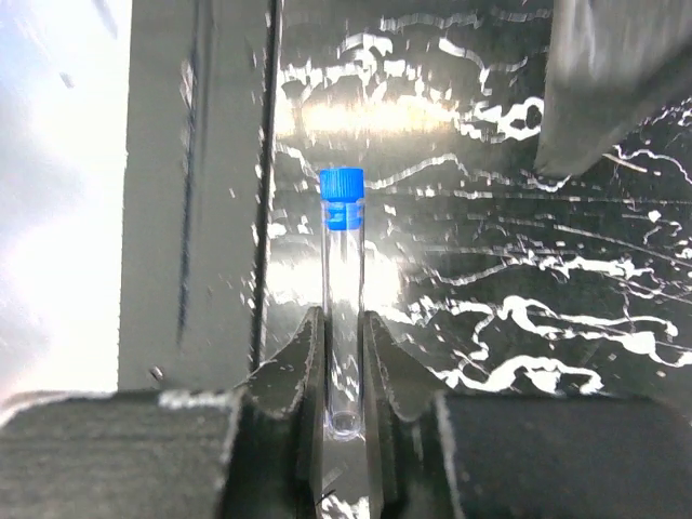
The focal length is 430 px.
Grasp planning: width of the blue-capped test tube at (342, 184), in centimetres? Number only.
1
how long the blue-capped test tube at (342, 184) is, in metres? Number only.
0.08
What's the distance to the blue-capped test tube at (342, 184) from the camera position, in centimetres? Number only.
12
